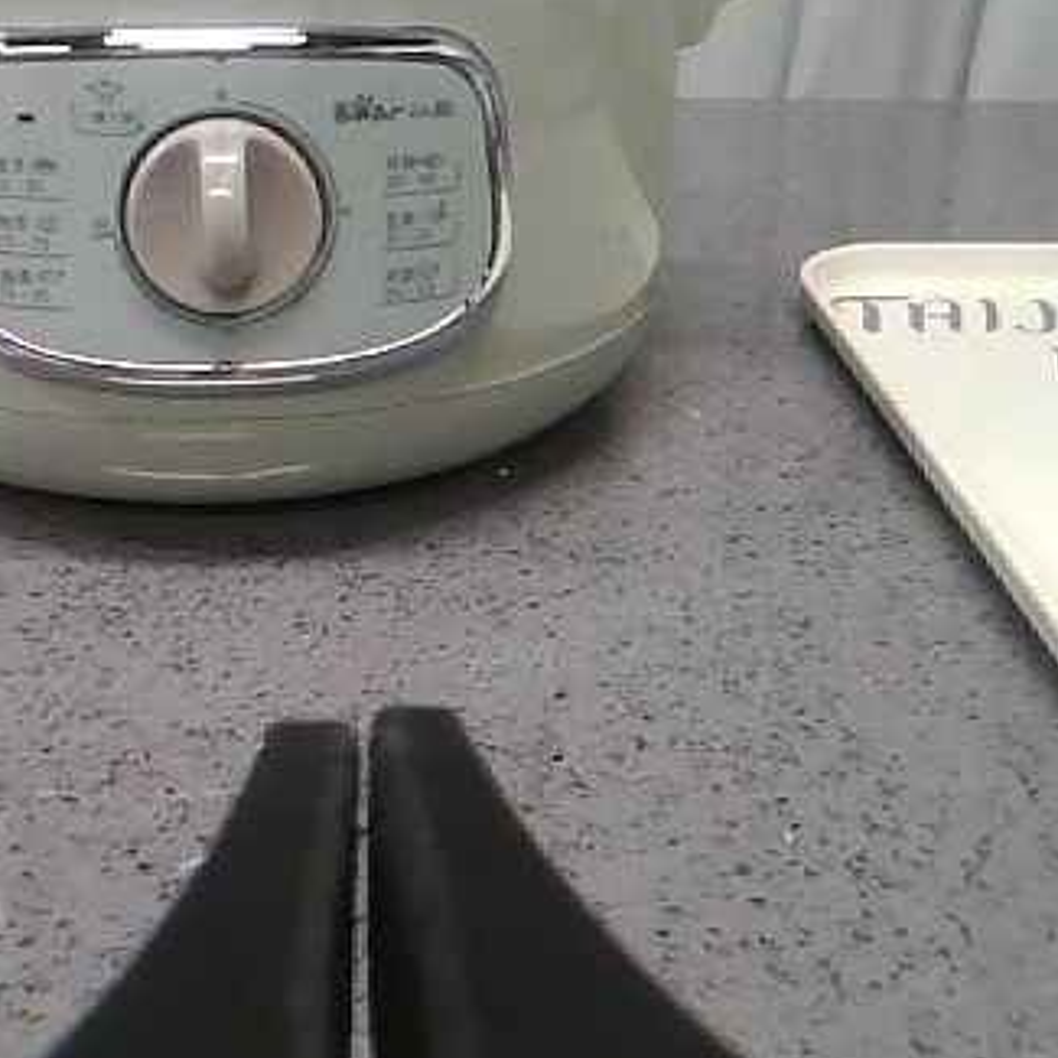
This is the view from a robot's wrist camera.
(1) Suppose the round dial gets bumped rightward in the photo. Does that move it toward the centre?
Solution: Yes.
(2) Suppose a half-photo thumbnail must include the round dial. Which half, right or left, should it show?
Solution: Left.
